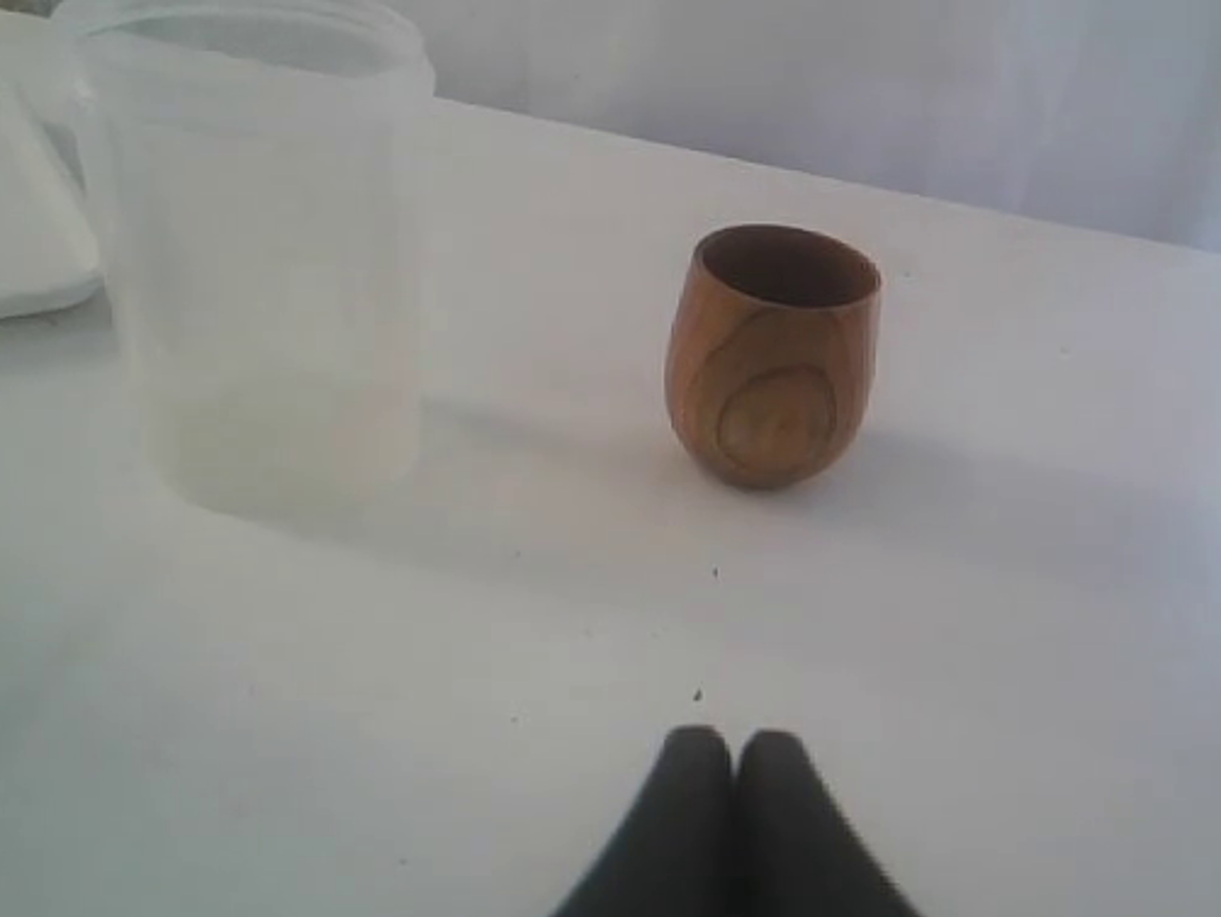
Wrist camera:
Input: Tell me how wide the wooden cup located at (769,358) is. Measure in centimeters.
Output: 7.0 centimeters or so.
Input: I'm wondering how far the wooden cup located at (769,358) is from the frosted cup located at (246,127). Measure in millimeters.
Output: Approximately 167 millimeters.
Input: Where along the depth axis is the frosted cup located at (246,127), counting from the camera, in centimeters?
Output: I'd say 30.5 centimeters.
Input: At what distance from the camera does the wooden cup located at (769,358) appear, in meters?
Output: Roughly 0.391 meters from the viewpoint.
